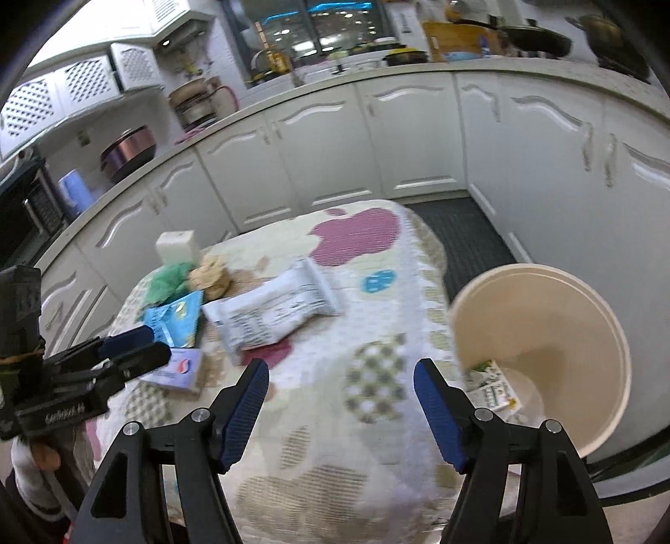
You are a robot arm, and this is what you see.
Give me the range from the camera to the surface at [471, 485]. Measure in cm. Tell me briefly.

Approximately 4.4 cm.

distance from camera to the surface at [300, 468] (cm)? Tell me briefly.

It's 15.2 cm away.

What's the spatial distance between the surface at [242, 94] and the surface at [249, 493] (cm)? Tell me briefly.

My estimate is 201.6 cm.

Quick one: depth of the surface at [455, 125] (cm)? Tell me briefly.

It's roughly 94.9 cm from the lens.

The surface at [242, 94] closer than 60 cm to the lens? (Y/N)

N.

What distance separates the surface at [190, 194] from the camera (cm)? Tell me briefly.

Around 110.5 cm.

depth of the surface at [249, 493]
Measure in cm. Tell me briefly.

Somewhere near 14.5 cm.

